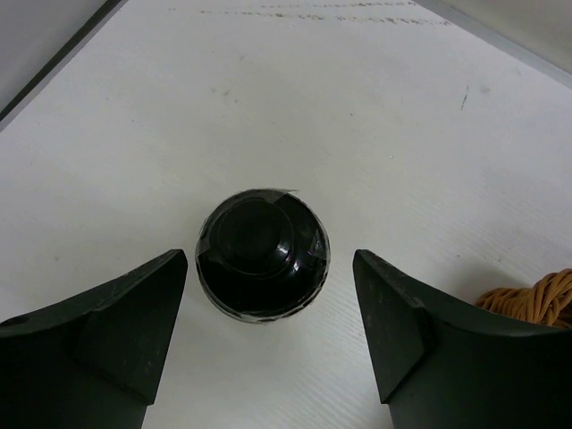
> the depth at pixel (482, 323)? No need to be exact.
0.07 metres
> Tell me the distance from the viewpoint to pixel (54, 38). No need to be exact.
0.32 metres
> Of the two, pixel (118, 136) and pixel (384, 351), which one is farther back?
pixel (118, 136)
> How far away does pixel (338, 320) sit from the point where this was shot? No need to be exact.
0.25 metres
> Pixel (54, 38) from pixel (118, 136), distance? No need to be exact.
0.14 metres
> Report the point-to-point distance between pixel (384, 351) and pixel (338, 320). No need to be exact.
0.14 metres
